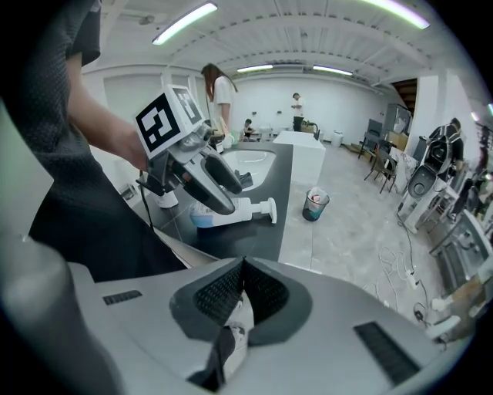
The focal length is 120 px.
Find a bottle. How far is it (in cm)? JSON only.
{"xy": [202, 217], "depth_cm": 20.6}
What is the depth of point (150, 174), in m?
0.139
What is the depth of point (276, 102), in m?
3.843
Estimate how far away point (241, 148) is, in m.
0.706
